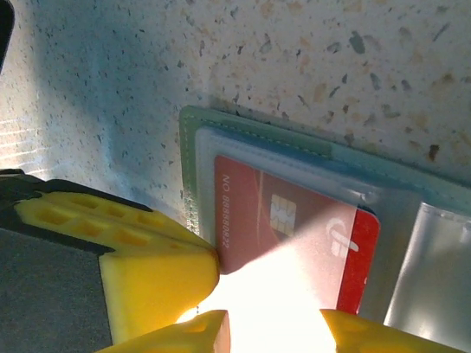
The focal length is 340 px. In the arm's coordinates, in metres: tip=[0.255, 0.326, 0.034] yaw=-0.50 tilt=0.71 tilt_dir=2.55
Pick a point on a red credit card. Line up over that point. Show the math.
Red credit card: at (284, 236)
Going straight down, the gripper lands at: (299, 304)
Error right in the picture ≈ -0.006 m
Error up in the picture ≈ 0.021 m
Picture right, in the arm's axes = (cos(yaw), sin(yaw)) = (cos(-0.50), sin(-0.50)) = (0.878, -0.479)
Picture up, in the arm's axes = (-sin(yaw), cos(yaw)) = (0.479, 0.878)
Move = error right × picture right + error up × picture up = -0.006 × (0.878, -0.479) + 0.021 × (0.479, 0.878) = (0.005, 0.021) m
Target = tip + move = (0.255, 0.326) + (0.005, 0.021) = (0.260, 0.347) m
Distance to move = √(0.005² + 0.021²) = 0.022 m
Lined up before the move (within 0.02 m)? 0.022 ≥ 0.02, so no
